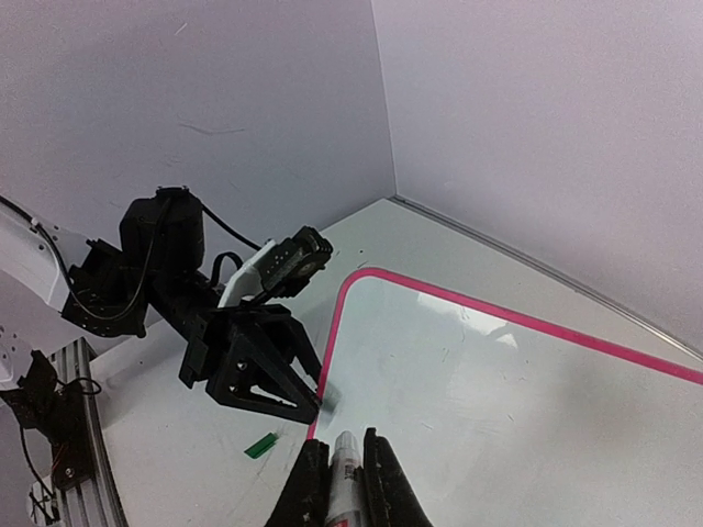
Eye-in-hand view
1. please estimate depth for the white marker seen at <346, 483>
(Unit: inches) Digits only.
2.9
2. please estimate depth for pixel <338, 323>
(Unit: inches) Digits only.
10.4
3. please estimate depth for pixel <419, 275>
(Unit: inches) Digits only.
24.5
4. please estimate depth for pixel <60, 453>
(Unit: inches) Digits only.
15.5
